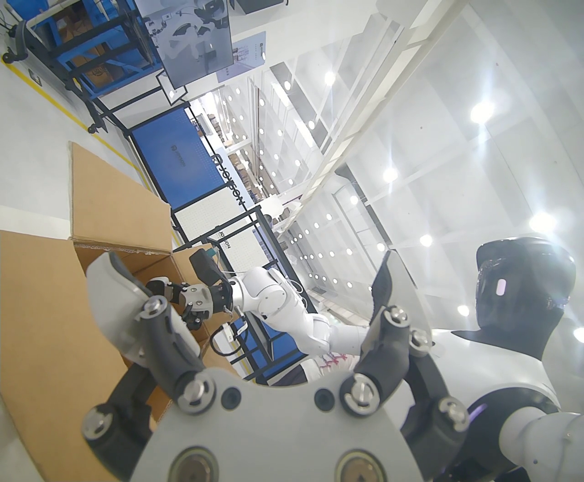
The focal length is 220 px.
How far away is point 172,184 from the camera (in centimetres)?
326.9

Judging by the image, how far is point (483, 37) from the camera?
3.277m

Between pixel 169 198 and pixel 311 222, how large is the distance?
14.563ft

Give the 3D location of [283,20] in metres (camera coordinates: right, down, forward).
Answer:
(0.057, -3.165, 2.898)

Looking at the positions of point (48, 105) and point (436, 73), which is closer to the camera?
point (48, 105)

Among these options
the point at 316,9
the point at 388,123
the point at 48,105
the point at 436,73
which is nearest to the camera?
the point at 48,105

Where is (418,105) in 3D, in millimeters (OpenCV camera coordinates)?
(2680, -2679, 4031)

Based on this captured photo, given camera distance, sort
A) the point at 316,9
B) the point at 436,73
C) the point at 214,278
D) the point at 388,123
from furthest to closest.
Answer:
the point at 388,123
the point at 436,73
the point at 316,9
the point at 214,278

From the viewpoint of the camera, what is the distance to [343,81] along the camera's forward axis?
4.279m

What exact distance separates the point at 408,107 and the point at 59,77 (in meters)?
5.327

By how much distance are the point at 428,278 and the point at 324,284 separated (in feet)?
9.473

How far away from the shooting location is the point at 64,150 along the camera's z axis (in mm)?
1592

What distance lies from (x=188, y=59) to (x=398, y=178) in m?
4.503

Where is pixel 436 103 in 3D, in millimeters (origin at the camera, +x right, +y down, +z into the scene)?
(2902, -2597, 3820)

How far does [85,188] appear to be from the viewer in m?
0.250

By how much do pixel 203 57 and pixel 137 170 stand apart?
66.63 inches

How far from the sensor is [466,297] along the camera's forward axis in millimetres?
4279

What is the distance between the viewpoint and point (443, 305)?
480.4cm

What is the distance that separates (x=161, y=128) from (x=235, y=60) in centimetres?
151.1

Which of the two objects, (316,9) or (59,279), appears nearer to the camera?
(59,279)

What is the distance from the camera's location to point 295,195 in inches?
249.39

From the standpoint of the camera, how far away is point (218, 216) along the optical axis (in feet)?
10.939

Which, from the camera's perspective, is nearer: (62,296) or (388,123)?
(62,296)
